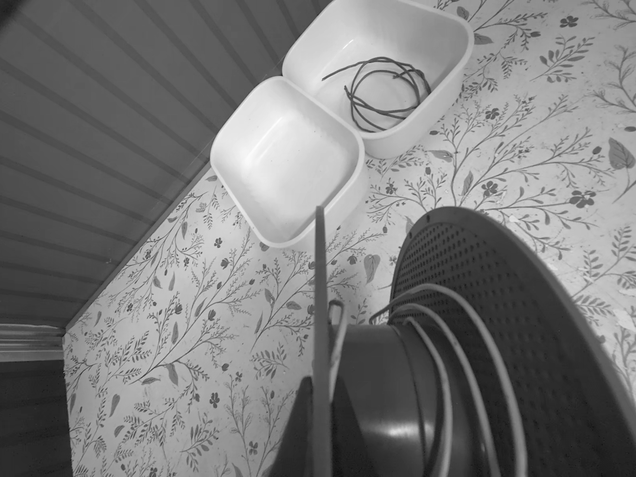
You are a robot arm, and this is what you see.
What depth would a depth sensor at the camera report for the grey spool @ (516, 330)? 8.4 cm
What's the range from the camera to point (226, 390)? 35.2 cm
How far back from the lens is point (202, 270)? 43.8 cm
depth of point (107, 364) 46.8 cm
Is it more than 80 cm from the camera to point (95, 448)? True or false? false
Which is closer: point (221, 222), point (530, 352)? point (530, 352)
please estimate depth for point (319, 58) 43.0 cm
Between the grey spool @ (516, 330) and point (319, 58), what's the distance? 46.1 cm
